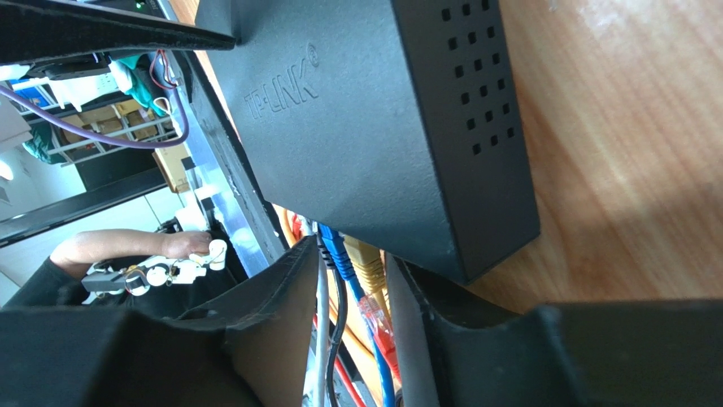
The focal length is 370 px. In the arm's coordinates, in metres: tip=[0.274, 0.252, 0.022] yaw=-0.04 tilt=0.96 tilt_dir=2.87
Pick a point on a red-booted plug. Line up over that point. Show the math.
Red-booted plug: at (382, 331)
Going straight down, the gripper lands at: (355, 244)
Offset right in the image ≈ 0.028 m
Offset up in the image ≈ -0.021 m
Image right, in the arm's axes = (cos(yaw), sin(yaw)) = (cos(-0.04), sin(-0.04)) = (0.999, -0.040)
Image up, in the arm's axes = (-sin(yaw), cos(yaw)) = (0.040, 0.999)
Move = offset right · image right + offset up · image up = 0.028 · (0.999, -0.040) + (-0.021) · (0.040, 0.999) = (0.027, -0.022) m
Target = tip + move = (0.274, 0.252) + (0.027, -0.022) = (0.301, 0.230) m
Distance to move = √(0.027² + (-0.022)²) = 0.035 m
Lined up already (within 0.02 m)? 0.035 ≥ 0.02, so no
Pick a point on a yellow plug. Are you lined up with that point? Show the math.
Yellow plug: at (367, 264)
Going straight down, the gripper lands at: (355, 244)
Offset right in the image ≈ 0.012 m
Offset up in the image ≈ -0.001 m
Image right, in the arm's axes = (cos(yaw), sin(yaw)) = (cos(-0.04), sin(-0.04)) = (0.999, -0.040)
Image up, in the arm's axes = (-sin(yaw), cos(yaw)) = (0.040, 0.999)
Move = offset right · image right + offset up · image up = 0.012 · (0.999, -0.040) + (-0.001) · (0.040, 0.999) = (0.012, -0.001) m
Target = tip + move = (0.274, 0.252) + (0.012, -0.001) = (0.286, 0.251) m
Distance to move = √(0.012² + (-0.001)²) = 0.012 m
Lined up (within 0.02 m)? 0.012 < 0.02, so yes
